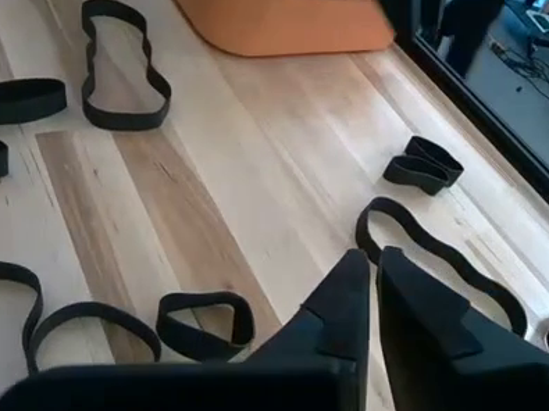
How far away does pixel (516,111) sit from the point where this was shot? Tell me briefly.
Looks like 2.321 m.
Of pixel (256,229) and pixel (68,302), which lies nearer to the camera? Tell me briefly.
I'd say pixel (68,302).
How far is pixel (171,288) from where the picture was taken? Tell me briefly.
Roughly 0.267 m from the viewpoint.
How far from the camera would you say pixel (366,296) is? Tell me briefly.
It's roughly 0.081 m from the lens.
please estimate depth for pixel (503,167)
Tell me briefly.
0.438 m from the camera.
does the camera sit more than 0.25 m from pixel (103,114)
yes
